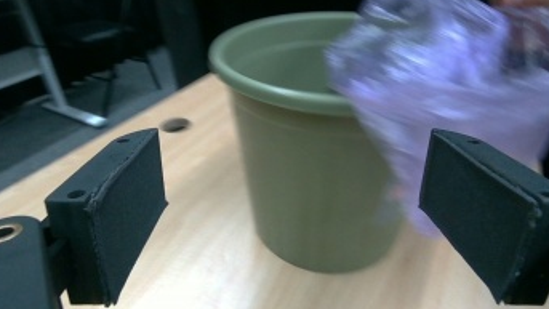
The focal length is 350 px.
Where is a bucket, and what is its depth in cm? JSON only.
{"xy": [303, 160], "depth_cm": 25.8}
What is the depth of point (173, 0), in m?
1.479
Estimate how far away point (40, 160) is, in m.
1.609
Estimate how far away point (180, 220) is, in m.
0.401
